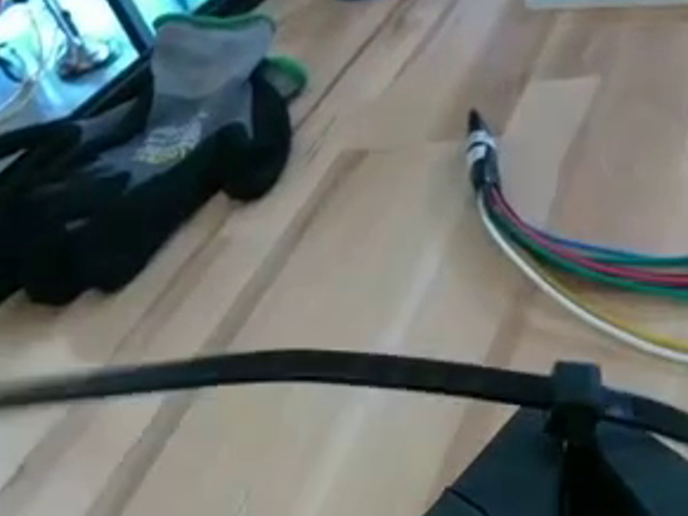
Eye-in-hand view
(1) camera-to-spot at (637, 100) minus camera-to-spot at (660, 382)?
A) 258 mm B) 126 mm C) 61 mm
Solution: B)
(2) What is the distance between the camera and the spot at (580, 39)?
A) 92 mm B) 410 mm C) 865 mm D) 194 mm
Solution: B)
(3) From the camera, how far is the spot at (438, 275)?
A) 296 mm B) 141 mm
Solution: A)
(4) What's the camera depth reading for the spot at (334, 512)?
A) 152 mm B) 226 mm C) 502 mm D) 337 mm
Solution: B)
